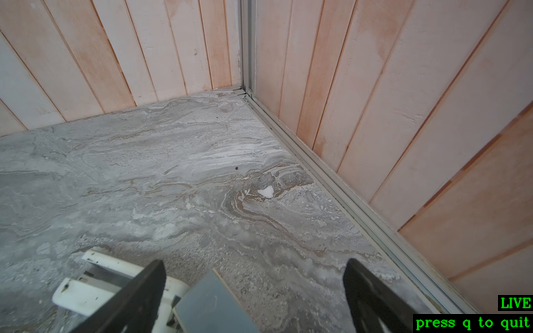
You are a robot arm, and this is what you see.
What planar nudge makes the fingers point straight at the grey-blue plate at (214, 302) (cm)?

Left by 3.0 centimeters, down by 5.2 centimeters.

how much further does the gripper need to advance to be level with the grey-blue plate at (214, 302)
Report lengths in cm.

1.4 centimeters.

